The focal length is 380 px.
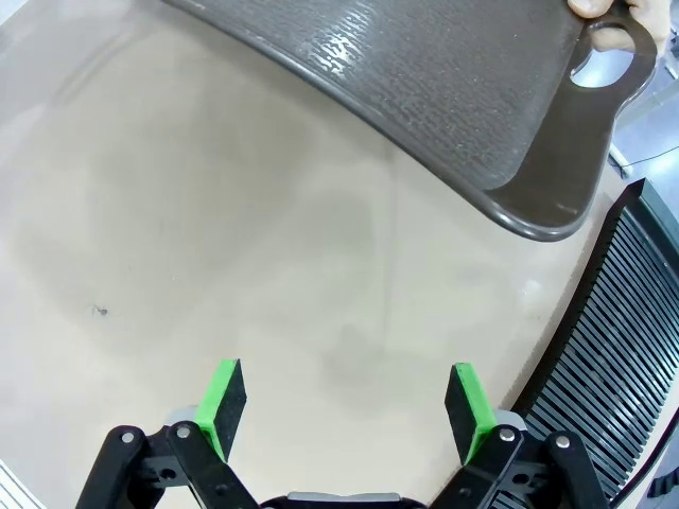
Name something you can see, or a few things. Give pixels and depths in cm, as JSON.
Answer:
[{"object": "black slotted rack", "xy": [605, 350], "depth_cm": 27.6}]

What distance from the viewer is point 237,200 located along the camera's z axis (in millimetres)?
268

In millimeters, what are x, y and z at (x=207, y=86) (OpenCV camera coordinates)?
(-109, -144, 278)

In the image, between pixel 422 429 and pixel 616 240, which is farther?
pixel 616 240

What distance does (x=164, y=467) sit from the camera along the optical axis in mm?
86

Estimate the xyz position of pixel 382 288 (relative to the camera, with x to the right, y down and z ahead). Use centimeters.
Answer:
(3.0, 2.0, 27.4)

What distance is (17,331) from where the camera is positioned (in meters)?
0.223

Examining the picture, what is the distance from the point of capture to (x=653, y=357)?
285 millimetres

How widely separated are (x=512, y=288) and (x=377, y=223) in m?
0.125

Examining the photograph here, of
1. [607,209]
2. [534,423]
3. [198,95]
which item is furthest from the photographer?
[607,209]

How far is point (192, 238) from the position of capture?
0.849 feet

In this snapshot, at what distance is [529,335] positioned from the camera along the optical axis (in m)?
0.286

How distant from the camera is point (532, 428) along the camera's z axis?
25.1cm

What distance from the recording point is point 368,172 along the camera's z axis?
28.7cm

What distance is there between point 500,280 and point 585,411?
14.5 centimetres

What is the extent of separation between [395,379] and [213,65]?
29.2cm

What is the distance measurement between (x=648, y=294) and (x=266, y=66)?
0.422m

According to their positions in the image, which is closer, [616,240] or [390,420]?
[390,420]
